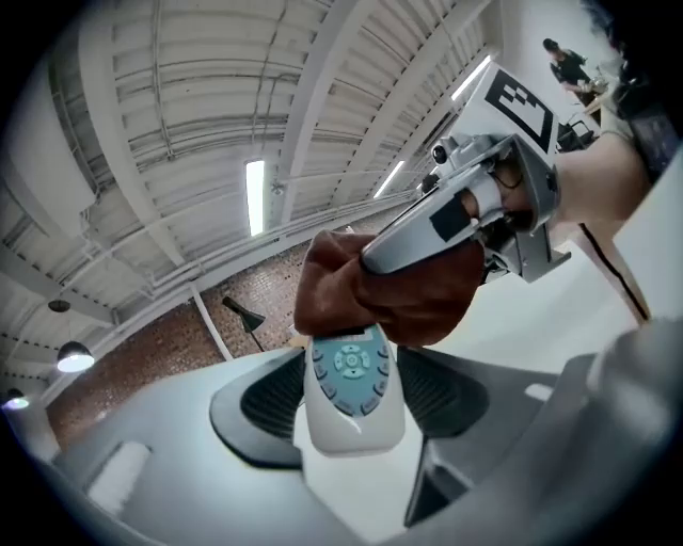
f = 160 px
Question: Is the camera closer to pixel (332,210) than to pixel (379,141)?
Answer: No

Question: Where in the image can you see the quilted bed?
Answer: I don't see any quilted bed in this image.

